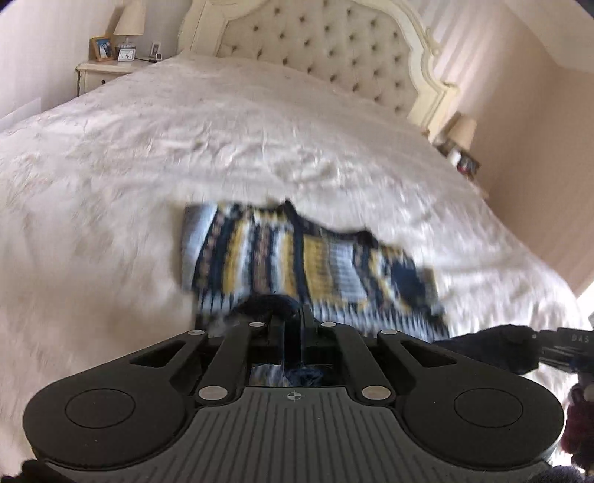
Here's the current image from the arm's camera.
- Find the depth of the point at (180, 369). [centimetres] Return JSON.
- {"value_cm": 6.8}
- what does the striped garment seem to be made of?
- knitted yarn
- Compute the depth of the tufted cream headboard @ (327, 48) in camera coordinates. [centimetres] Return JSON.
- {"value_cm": 131.5}
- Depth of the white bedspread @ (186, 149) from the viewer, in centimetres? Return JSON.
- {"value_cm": 50.6}
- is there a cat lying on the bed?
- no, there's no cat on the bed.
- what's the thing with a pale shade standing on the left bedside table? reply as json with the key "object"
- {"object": "lamp"}
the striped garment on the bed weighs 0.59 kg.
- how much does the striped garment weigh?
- it weighs 0.59 kg.
